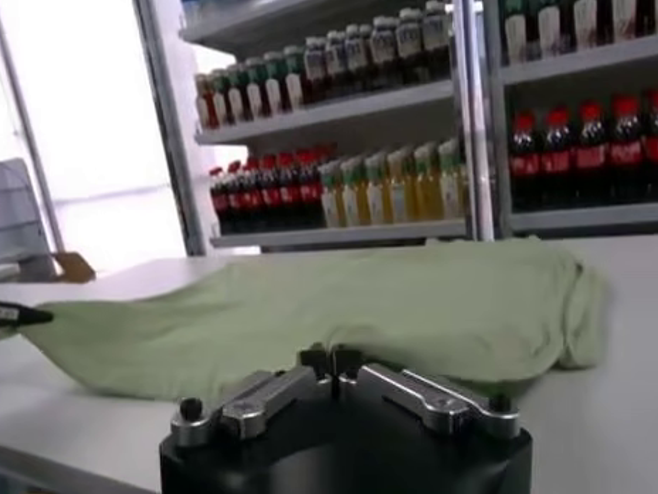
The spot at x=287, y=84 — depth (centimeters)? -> About 143.1 cm.
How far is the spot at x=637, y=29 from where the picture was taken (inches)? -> I'd say 41.9 in.
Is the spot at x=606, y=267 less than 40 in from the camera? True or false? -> true
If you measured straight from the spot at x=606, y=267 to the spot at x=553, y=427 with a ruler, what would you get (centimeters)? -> Around 31.8 cm, point to point.
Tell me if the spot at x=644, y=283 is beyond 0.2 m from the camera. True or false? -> true
